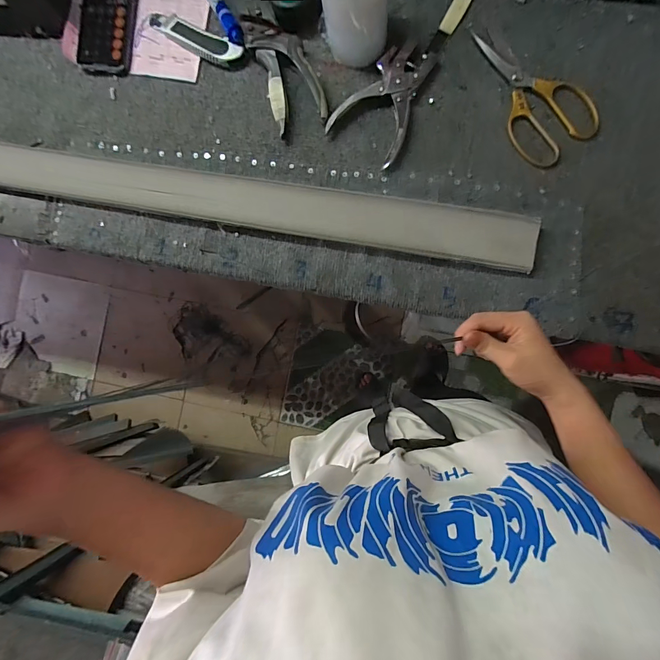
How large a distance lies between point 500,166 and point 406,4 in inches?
9.58

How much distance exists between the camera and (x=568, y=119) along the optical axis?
17.31 inches

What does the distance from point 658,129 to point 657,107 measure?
0.089 ft

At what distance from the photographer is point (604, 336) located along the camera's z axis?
16.53 inches

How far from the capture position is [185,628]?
0.236 metres

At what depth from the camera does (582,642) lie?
0.140m

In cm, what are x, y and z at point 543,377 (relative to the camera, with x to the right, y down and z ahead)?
(20.6, 4.6, 33.0)

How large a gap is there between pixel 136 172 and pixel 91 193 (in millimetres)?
71

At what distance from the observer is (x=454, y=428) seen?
390 mm

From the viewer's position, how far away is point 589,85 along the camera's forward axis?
44.2 cm

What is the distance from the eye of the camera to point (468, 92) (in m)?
0.458

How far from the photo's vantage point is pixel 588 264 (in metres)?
0.427

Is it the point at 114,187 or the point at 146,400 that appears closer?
the point at 114,187

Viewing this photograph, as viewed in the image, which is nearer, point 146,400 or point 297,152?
point 297,152

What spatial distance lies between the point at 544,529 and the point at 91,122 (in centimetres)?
69.1

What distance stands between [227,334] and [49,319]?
735mm

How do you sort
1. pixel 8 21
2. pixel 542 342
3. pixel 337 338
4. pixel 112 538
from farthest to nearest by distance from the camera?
pixel 337 338 → pixel 8 21 → pixel 542 342 → pixel 112 538

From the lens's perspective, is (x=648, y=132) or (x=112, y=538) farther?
(x=648, y=132)

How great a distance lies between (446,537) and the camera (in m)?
0.219

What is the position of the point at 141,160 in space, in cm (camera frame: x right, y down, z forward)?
(-25.8, -23.2, 51.6)

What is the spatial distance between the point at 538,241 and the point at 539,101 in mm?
178

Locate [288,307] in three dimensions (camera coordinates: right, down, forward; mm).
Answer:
(-157, -86, 1397)

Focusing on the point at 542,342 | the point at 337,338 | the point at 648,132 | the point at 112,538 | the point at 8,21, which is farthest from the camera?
the point at 337,338
